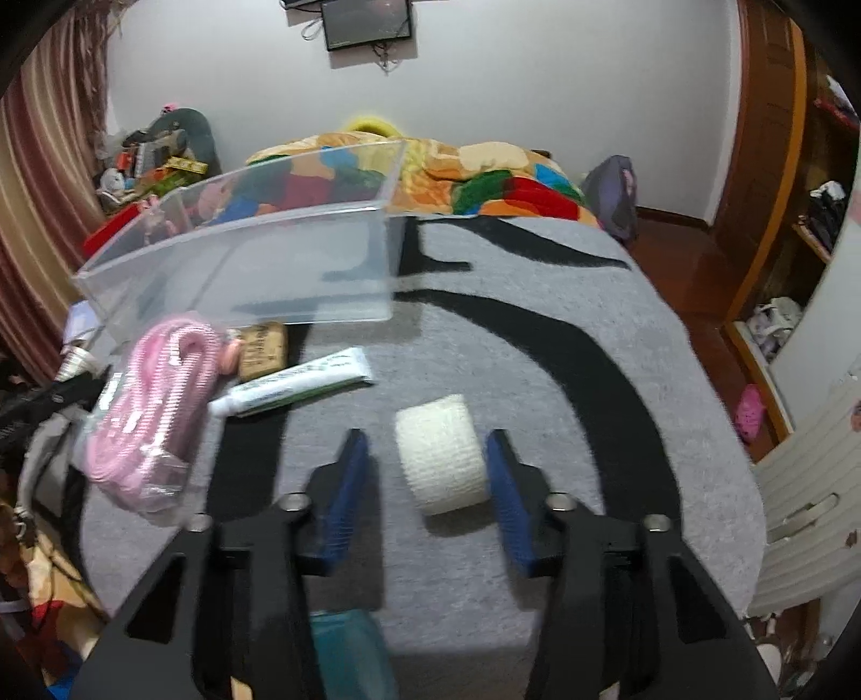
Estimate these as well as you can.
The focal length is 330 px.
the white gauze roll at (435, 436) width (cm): 2.5
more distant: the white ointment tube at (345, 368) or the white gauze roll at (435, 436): white ointment tube
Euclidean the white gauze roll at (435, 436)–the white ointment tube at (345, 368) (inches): 2.7
